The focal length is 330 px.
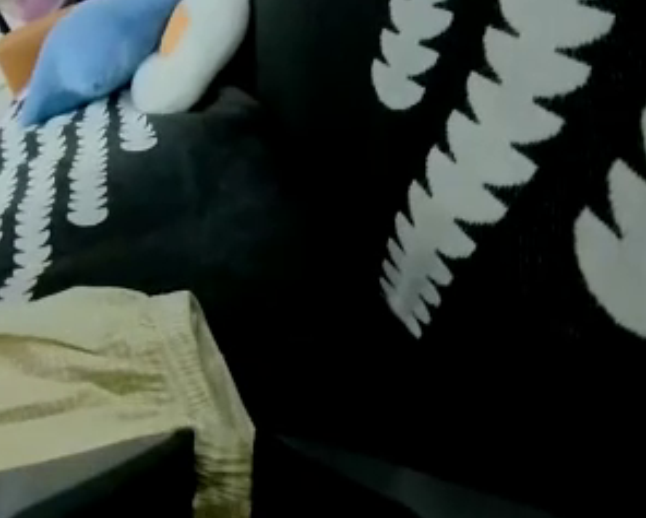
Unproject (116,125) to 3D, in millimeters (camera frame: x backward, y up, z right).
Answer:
(-361, 183, -262)

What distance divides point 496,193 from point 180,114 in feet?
1.233

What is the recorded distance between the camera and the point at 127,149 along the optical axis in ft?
1.074

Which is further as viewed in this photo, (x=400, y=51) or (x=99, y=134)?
(x=99, y=134)

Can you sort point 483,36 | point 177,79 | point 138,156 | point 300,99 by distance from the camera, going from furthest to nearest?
point 177,79
point 138,156
point 300,99
point 483,36

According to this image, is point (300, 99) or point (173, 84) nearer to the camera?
point (300, 99)

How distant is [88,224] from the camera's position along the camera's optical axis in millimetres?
254

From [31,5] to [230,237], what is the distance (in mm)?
1287

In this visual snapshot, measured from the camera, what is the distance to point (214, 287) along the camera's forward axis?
0.696ft

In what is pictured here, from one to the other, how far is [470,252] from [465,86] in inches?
2.58

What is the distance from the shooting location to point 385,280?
8.21 inches

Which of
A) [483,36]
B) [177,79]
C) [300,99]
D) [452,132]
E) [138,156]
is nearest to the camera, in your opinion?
[483,36]

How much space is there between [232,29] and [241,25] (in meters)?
0.011

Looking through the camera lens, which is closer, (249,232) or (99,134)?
(249,232)

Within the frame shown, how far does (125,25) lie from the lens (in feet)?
1.221

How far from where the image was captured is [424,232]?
6.30 inches

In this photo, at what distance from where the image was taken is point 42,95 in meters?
0.375

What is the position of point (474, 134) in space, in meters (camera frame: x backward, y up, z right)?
(-0.126, 0.047, 0.060)

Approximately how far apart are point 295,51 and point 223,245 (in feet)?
0.577

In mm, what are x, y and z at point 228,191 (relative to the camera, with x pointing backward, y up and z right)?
(-283, 62, -83)

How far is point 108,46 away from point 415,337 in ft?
1.738

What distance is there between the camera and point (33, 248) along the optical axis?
0.766 feet

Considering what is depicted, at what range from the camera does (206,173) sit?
0.983 feet
